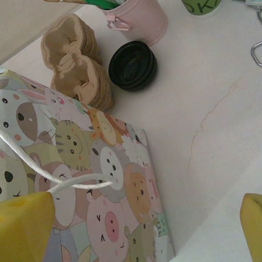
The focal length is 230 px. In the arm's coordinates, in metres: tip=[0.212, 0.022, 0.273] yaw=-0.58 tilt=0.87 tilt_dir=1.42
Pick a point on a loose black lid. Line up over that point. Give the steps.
Loose black lid: pixel (133, 65)
Where the gripper would land: (229, 197)
Error right in the image ≈ -0.147 m
Error up in the image ≈ 0.234 m
Image right, in the arm's axes = (cos(yaw), sin(yaw)) = (cos(-0.58), sin(-0.58)) = (0.836, -0.548)
Image up, in the arm's axes = (-sin(yaw), cos(yaw)) = (0.548, 0.836)
Move = error right × image right + error up × image up = -0.147 × (0.836, -0.548) + 0.234 × (0.548, 0.836) = (0.005, 0.276) m
New position = tip + move = (0.212, 0.022) + (0.005, 0.276) = (0.217, 0.298) m
Length of the move = √(0.005² + 0.276²) = 0.276 m
Lined up already (within 0.02 m)? 0.276 ≥ 0.02, so no
